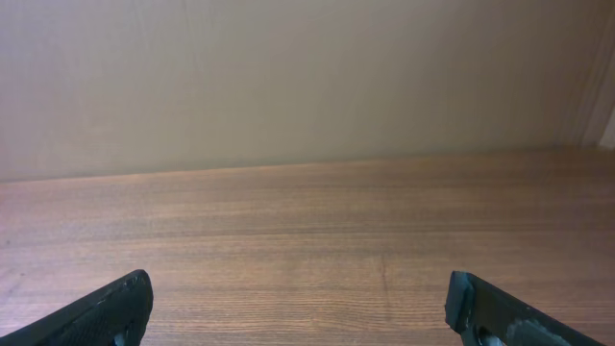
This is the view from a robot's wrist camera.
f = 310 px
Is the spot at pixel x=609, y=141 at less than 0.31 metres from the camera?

No.

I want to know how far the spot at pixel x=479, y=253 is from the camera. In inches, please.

Roughly 14.2 inches.

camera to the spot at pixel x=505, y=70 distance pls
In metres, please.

Roughly 0.552 metres.

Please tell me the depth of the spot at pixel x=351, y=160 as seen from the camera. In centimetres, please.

Roughly 62.9 centimetres.

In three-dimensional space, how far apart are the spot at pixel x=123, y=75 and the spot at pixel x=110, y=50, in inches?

Roughly 1.8 inches.

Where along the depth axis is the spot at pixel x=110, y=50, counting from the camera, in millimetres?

Roughly 559 millimetres.

